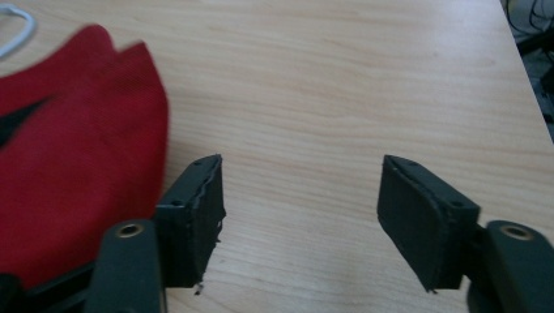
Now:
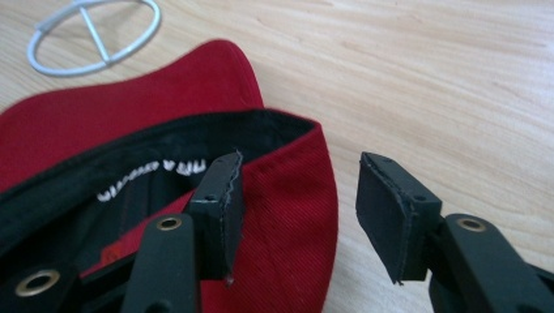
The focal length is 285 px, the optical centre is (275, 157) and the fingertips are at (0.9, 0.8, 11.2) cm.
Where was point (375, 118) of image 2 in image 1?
[236, 74]
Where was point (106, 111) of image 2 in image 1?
out of view
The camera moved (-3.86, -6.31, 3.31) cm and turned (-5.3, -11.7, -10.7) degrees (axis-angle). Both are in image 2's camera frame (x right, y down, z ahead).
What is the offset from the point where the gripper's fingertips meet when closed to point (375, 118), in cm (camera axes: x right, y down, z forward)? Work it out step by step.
Match in image 1: (236, 74)
Lens distortion: small
Without the rotation = (236, 74) rotated by (5.3, 11.7, 10.7) degrees = (313, 44)
Parallax in y = 44 − 118 = -74 px
Pixels from centre = 44 − 157 = -113 px
Depth = (focal length × move down − pixels from centre × move ahead) ÷ parallax = (285 × (-6.31) − (-113) × 3.31) ÷ (-74) = (-1798.35 − (-374.03)) ÷ (-74) = -1424.32 ÷ (-74) = 19.2 cm
Right of the camera = (x − centre x) × depth ÷ focal length = (375 − 275) × 19.2 ÷ 285 = 6.7 cm
Down from the camera = (y − centre y) × depth ÷ focal length = (118 − 157) × 19.2 ÷ 285 = -2.6 cm
From the fingertips = (right, down, depth) − fingertips = (6.7, -2.6, 19.2) − (0.9, 0.8, 11.2) = (5.8, -3.4, 8.0) cm
Between the fingers? no
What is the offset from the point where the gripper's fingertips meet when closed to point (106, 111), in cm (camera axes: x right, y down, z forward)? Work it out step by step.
Match in image 1: out of view, so can't triangulate
Depth ≈ 21.0 cm
Right of the camera = (x − centre x) × depth ÷ focal length = (106 − 275) × 21.0 ÷ 285 = -12.5 cm
Down from the camera = (y − centre y) × depth ÷ focal length = (111 − 157) × 21.0 ÷ 285 = -3.4 cm
From the fingertips = (right, down, depth) − fingertips = (-12.5, -3.4, 21.0) − (0.9, 0.8, 11.2) = (-13.4, -4.2, 9.8) cm
Between the fingers? no
